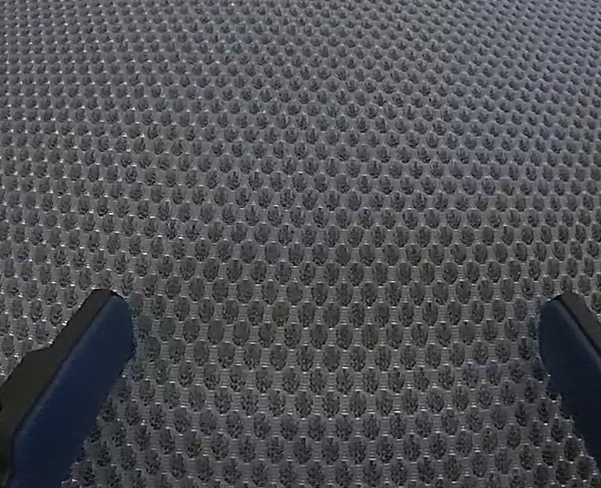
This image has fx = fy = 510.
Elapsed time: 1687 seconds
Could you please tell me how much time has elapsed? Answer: The elapsed time is 1687 seconds.
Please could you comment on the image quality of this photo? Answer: Fairly dim and slightly soft
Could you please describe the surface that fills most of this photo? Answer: It is a grey, mesh-like fabric surface covered in a regular pattern of small dark oval holes.
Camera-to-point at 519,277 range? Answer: Around 13.9 cm.
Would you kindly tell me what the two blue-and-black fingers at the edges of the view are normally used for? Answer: They are normally used for gripping and holding objects.
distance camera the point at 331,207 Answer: Around 15.0 cm.
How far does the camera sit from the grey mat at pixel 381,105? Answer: Around 16.9 cm.
